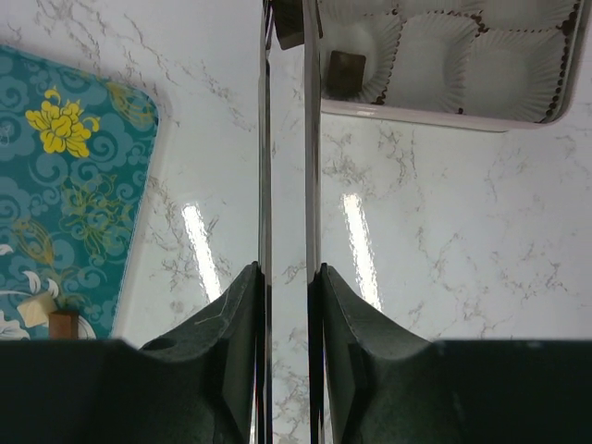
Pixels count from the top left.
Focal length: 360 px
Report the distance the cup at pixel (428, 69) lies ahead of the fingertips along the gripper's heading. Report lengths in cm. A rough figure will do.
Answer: 20 centimetres
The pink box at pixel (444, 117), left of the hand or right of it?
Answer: right
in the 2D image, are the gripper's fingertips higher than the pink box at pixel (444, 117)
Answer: no
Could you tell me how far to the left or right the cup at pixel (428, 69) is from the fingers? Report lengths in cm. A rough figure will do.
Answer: 11 centimetres to the right
